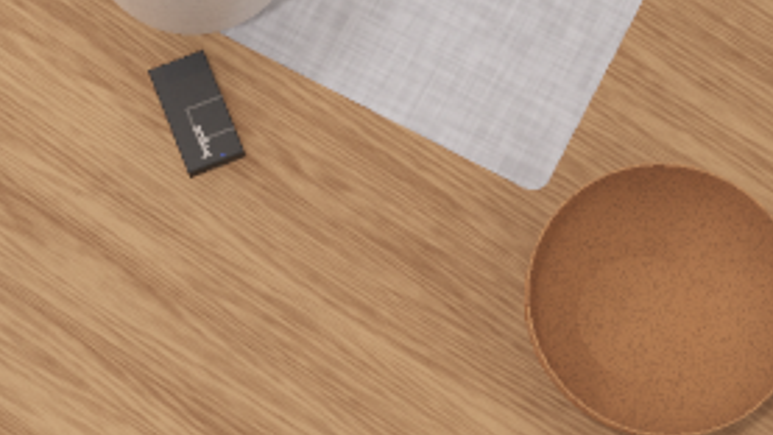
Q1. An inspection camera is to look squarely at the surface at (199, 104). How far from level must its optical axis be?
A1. 90 degrees

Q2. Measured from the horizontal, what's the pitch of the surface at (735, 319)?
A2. 42 degrees

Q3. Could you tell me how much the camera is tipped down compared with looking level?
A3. 76 degrees

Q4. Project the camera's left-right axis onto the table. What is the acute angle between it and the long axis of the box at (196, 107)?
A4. 68 degrees

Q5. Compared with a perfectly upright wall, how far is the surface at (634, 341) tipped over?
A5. 90 degrees

